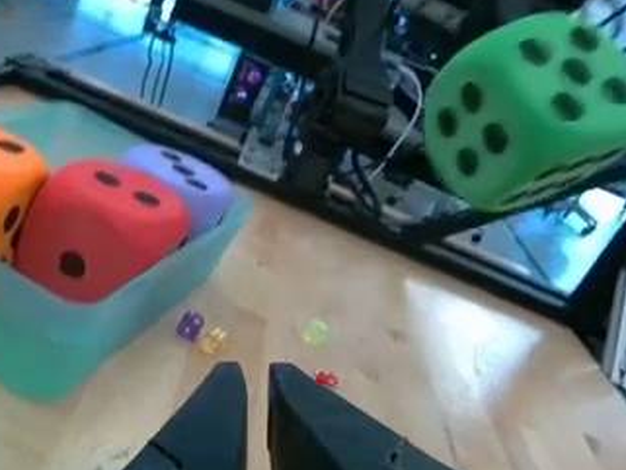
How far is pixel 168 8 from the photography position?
1169 mm

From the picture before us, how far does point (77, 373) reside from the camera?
297 mm

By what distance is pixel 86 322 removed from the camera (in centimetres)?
27.6

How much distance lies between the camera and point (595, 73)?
25.0 cm

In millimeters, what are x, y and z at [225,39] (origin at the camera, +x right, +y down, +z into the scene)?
(-161, -349, 1144)

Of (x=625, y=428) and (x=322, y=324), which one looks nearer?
(x=322, y=324)

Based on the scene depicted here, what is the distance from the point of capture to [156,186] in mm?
381

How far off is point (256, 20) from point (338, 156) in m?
0.489

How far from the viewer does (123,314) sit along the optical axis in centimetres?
32.5

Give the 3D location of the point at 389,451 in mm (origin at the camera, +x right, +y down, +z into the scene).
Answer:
(8, 25, 74)

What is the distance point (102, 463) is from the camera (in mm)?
281

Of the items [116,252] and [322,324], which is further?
[322,324]

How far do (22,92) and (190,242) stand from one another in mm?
424

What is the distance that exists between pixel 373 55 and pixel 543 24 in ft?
1.508

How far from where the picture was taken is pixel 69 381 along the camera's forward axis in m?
0.295

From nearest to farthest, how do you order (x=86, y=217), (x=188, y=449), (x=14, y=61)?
(x=188, y=449) < (x=86, y=217) < (x=14, y=61)

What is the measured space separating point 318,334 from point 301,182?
11.56 inches

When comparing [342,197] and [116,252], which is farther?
[342,197]

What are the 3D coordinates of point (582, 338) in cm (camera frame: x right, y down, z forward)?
(30.3, 12.1, 78.6)

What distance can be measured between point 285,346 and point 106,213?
18.3 cm

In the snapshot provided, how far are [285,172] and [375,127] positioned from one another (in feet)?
0.385

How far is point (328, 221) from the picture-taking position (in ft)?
2.467

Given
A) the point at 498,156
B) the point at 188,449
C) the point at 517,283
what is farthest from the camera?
the point at 517,283
